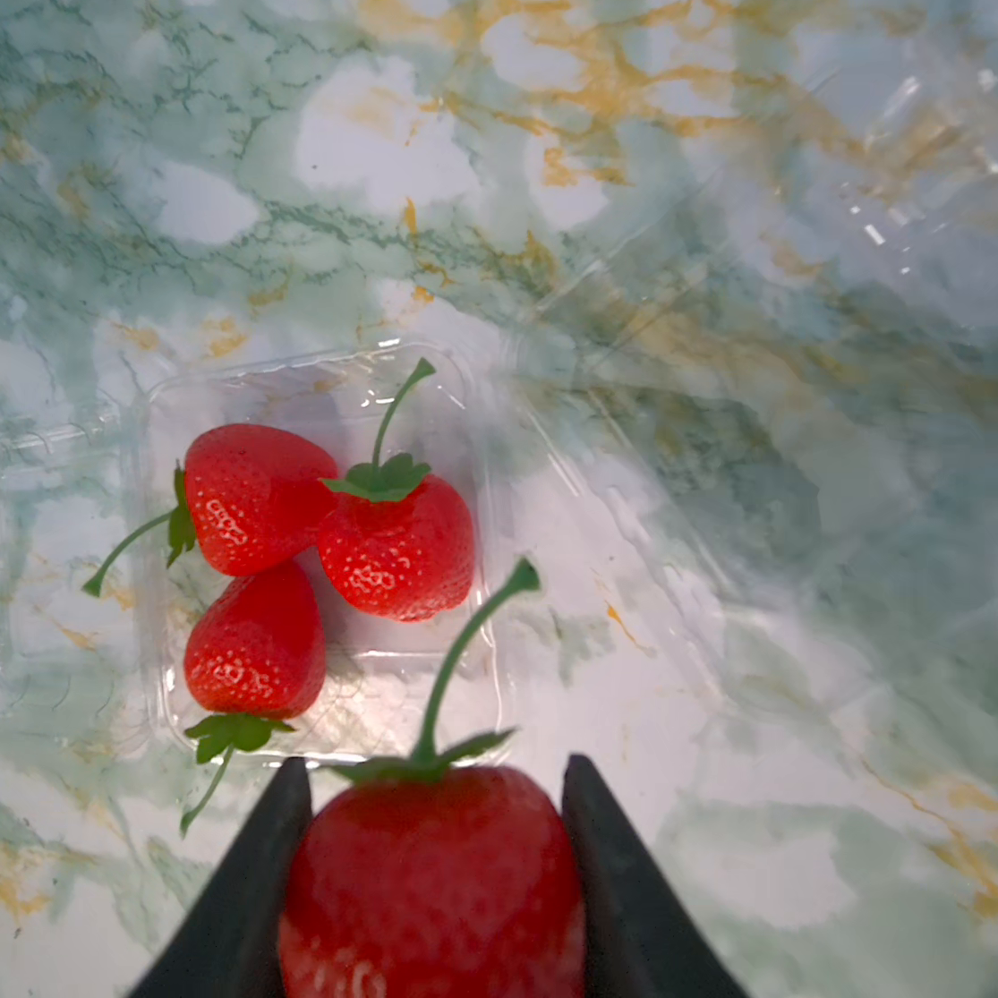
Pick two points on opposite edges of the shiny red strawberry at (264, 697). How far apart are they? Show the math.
Real size ≈ 3.4 cm
Edges: (192, 696), (315, 698)
Size in pixels = √((315 − 192)² + (698 − 696)²) = 123 px
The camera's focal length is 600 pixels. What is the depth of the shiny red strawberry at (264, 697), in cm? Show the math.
Distance = focal length × real size ÷ size in pixels = 600 × 3.4 ÷ 123 = 16.6 cm
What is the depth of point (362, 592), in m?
0.152
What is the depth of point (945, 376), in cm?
14.2
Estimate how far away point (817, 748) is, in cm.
14.9
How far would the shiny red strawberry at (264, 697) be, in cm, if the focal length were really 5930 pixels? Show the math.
Distance = focal length × real size ÷ size in pixels = 5930 × 3.4 ÷ 123 = 163.9 cm
